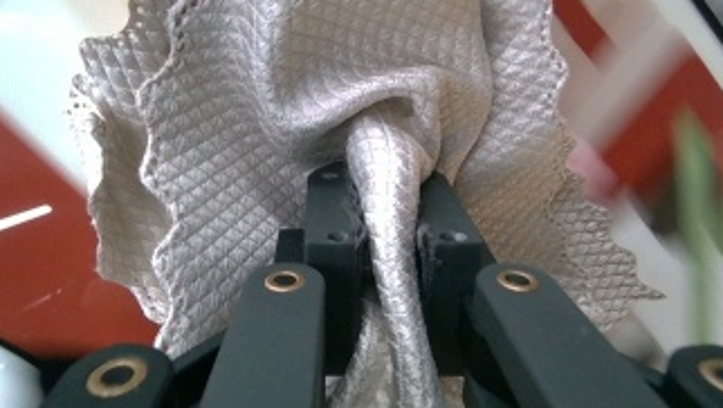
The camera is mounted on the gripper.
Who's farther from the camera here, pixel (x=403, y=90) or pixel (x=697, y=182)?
pixel (x=697, y=182)
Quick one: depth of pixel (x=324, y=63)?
~9 cm
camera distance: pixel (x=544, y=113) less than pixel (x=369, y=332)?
nope
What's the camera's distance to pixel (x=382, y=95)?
~9 cm
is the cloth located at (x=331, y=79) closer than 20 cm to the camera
yep
